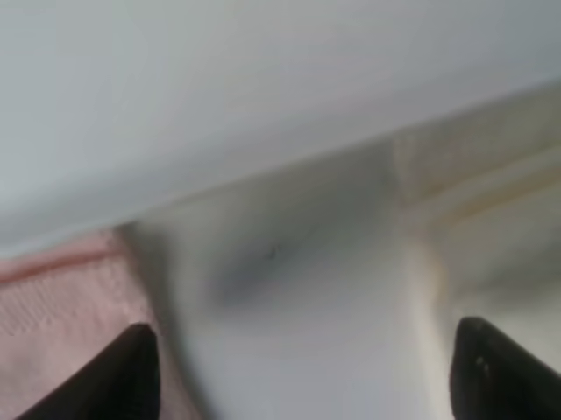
**Question:** In terms of depth, which comes first from the camera: pixel (351,269) or pixel (535,327)? Use a full sentence.
**Answer:** Looking at pixel (351,269) and pixel (535,327), the camera sits closer to pixel (351,269).

**Question:** Depth reading at pixel (422,348)? Use a full sentence.
**Answer:** The picture puts pixel (422,348) at a depth of 16.0 centimeters.

**Question:** How much more distant than pixel (32,150) is pixel (495,196)? Use a full sentence.
**Answer:** Along the optical axis, pixel (495,196) is offset behind pixel (32,150) by 3.0 centimeters.

**Question:** If I'm looking through this camera, how far away is pixel (334,77)? Use a full sentence.
**Answer:** The depth at pixel (334,77) is 11.8 centimeters.

**Question:** Compute the depth of pixel (253,73) in camera coordinates. Use a full sentence.
**Answer:** Looking through the camera, pixel (253,73) is about 11.4 centimeters away.

